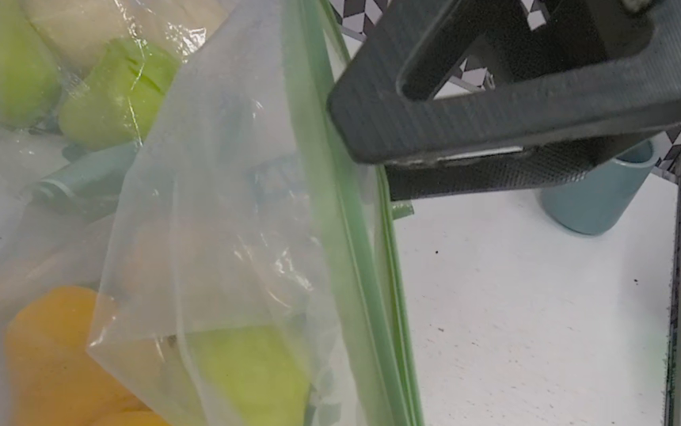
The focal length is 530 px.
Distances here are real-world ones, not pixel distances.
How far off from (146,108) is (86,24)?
63 millimetres

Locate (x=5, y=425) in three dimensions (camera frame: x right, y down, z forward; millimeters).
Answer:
(-172, 104, 279)

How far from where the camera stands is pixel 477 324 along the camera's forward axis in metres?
0.365

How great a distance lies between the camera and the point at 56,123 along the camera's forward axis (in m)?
0.405

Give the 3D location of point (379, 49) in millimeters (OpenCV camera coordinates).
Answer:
(9, -31, 120)

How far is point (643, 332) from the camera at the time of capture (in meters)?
0.381

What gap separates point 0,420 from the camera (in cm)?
28.0

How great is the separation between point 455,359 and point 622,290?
166mm

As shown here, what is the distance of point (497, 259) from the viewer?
41.1cm

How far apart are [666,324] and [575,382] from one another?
0.363 feet

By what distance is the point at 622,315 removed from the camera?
390 mm

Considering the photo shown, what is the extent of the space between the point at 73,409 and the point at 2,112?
219 millimetres

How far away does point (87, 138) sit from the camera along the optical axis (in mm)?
392

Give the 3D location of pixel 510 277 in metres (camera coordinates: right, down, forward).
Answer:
(0.133, 0.048, 0.401)

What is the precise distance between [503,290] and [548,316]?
0.038 m

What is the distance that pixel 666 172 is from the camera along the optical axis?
527 millimetres

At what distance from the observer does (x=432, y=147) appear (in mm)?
116
